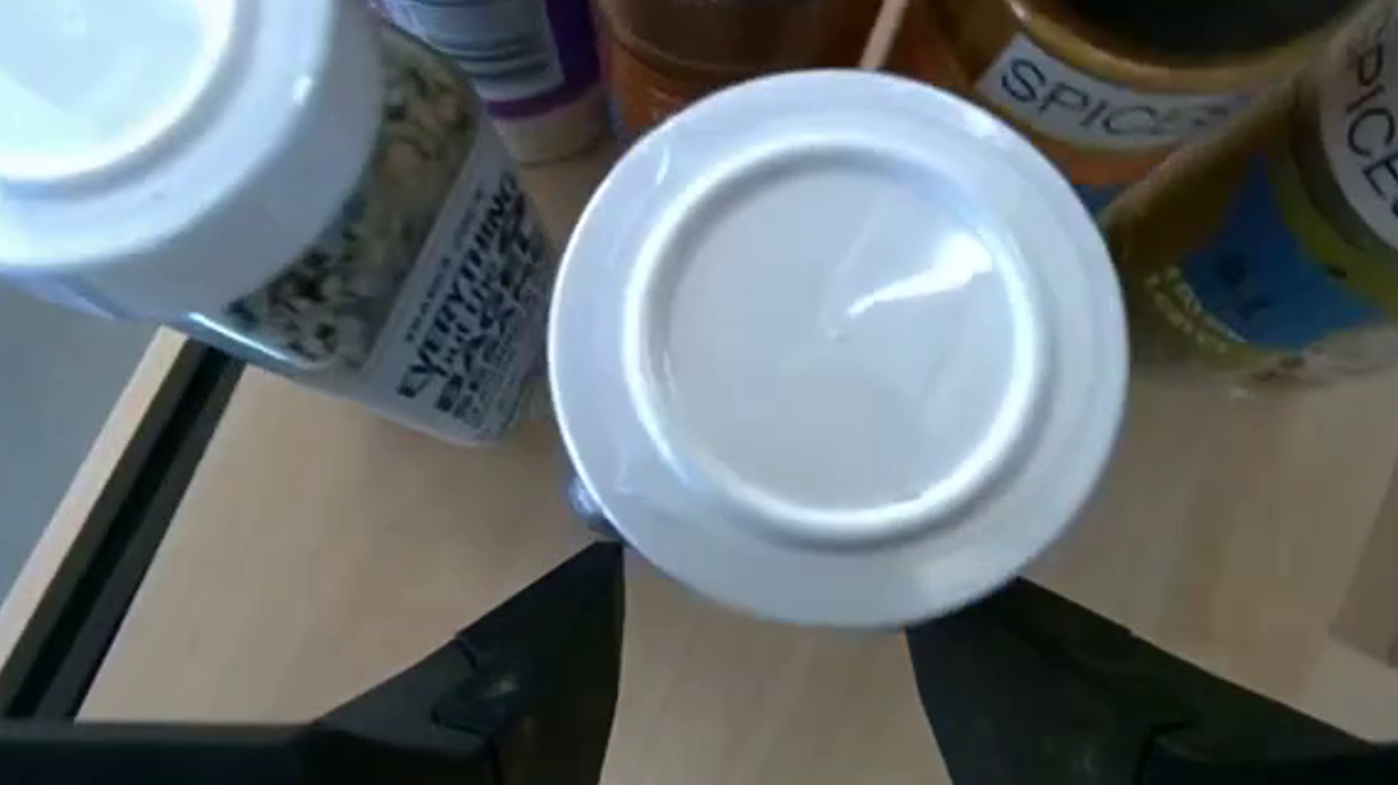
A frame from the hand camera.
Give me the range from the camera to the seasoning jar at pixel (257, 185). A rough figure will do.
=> Roughly 6 centimeters.
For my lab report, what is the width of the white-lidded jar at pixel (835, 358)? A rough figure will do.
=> 4 centimeters or so.
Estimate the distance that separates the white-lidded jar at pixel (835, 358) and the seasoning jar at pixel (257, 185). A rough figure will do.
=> I get 5 centimeters.
